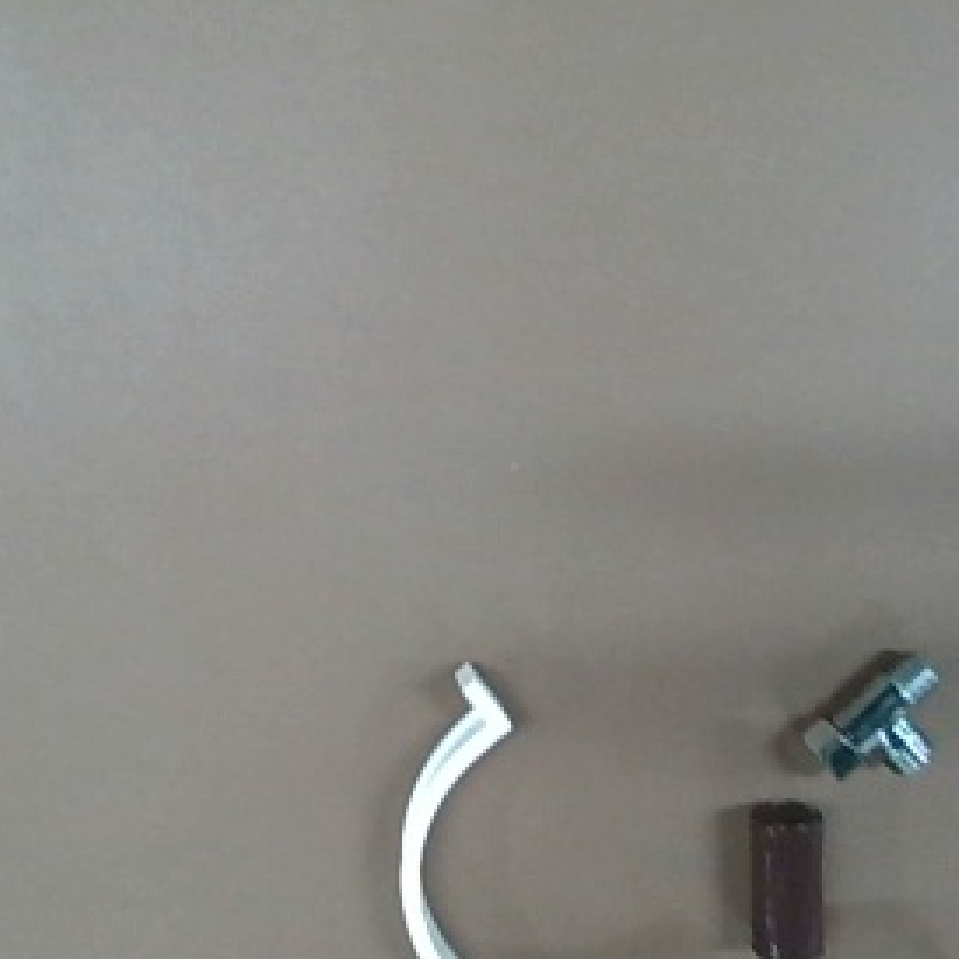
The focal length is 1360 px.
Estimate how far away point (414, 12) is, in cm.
51.9
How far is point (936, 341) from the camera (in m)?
0.545
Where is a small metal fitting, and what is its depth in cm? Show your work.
Location: (862, 733)
Opposite edges: (839, 775), (936, 678)
Size in pixels = √((936 - 839)² + (775 - 678)²) = 137 px
True size ≈ 5.5 cm
Distance from the camera = focal length × true size / size in pixels = 1360 × 5.5 / 137 = 54.6 cm
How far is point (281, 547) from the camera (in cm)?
54.7
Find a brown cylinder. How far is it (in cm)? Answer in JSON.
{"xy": [785, 827], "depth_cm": 54.7}
